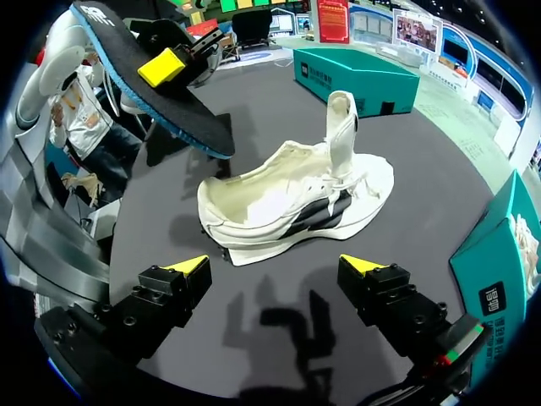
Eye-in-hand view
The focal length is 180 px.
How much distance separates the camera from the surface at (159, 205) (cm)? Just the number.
31.4

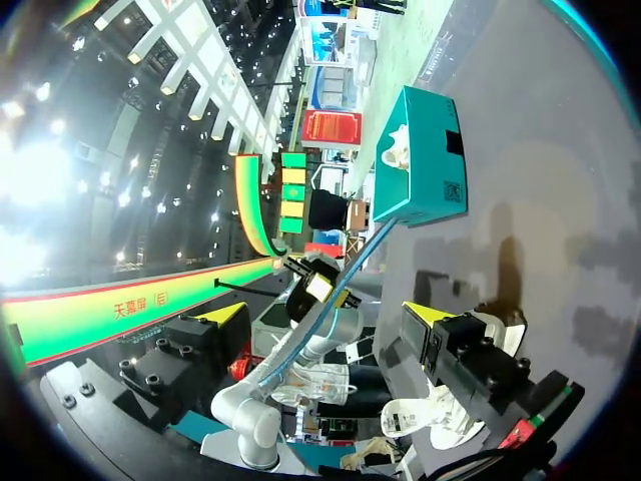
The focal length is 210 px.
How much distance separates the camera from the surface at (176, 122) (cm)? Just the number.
445.7

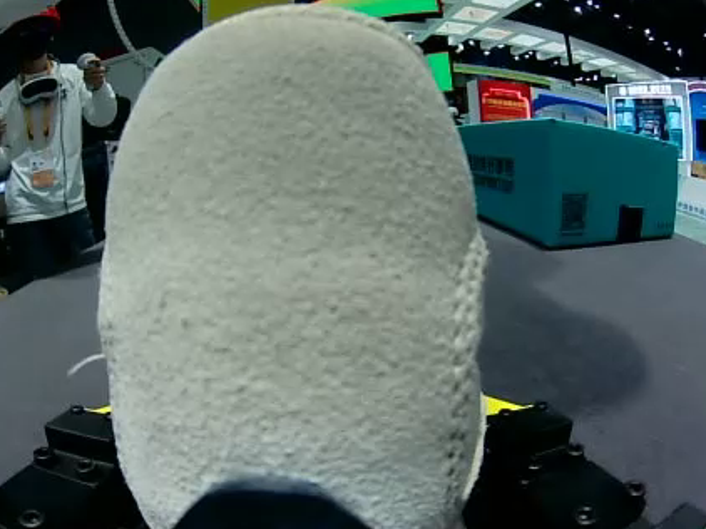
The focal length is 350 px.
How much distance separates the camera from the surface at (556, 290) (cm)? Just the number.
25.1

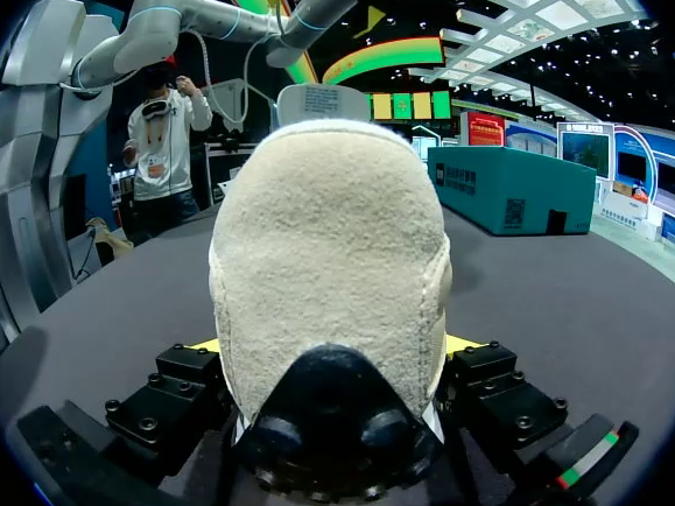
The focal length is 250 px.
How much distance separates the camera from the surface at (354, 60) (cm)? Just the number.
458.1

